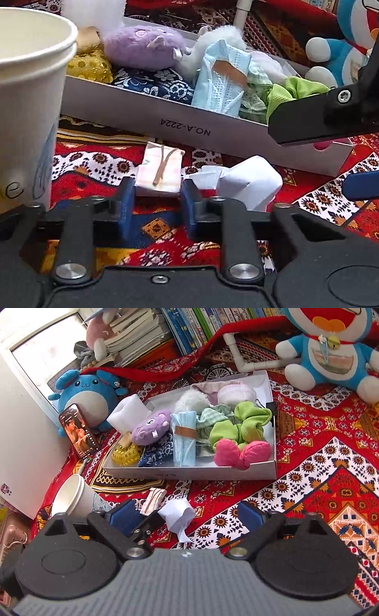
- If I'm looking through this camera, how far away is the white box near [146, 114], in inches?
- 8.2 inches
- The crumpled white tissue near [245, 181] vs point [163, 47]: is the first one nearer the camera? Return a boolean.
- true
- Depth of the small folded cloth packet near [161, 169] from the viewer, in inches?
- 6.9 inches
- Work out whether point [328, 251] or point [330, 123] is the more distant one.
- point [330, 123]
